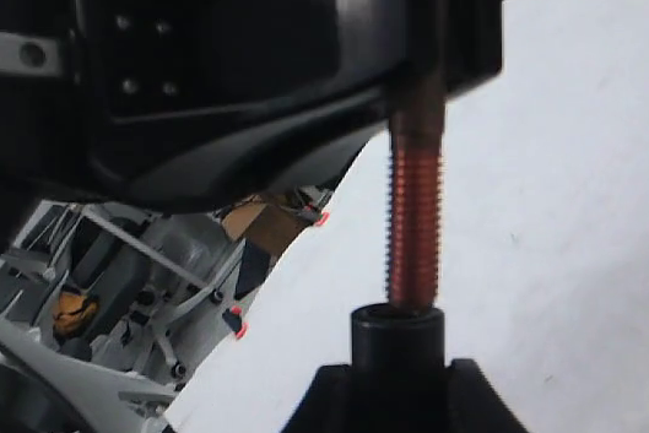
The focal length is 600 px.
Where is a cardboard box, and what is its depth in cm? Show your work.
Pixel: (259, 222)
Edge pixels: (256, 245), (272, 205)
Size in the image = sqrt((272 - 256)**2 + (245 - 205)**2) = 43 px
True size ~ 16.8 cm
Depth = focal length * true size / size in the image = 600 * 16.8 / 43 = 234.4 cm
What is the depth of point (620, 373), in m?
0.315
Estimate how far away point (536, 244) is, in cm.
41.6
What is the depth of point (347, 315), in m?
0.526
